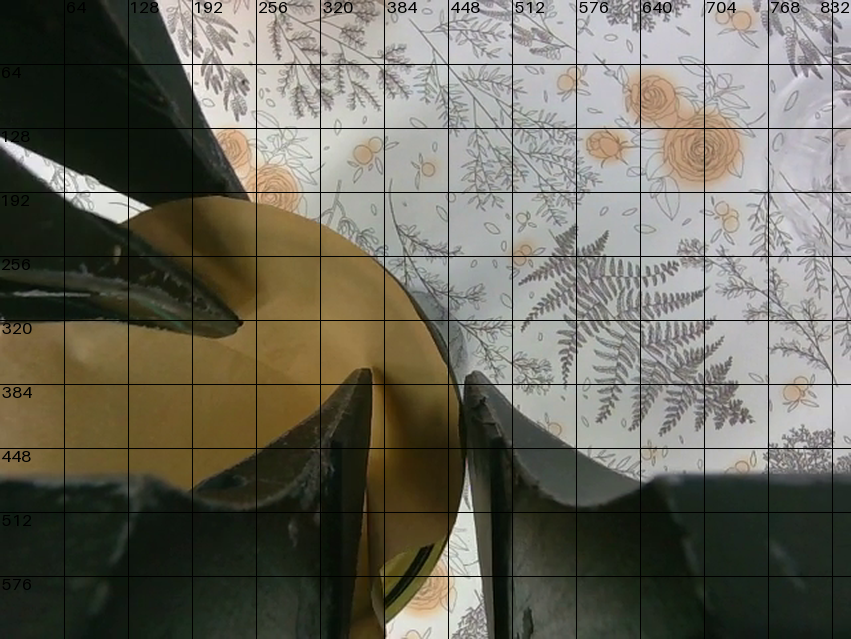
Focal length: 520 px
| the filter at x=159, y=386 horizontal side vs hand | left |
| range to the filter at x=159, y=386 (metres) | 0.14 |
